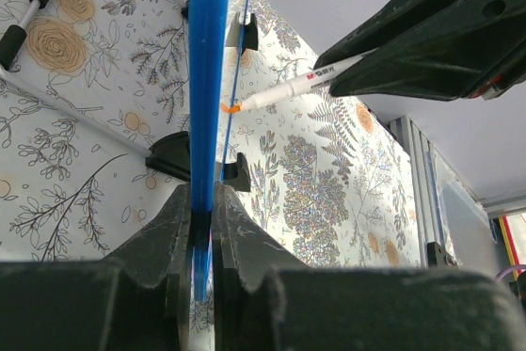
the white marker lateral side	Right
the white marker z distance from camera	21.4 cm
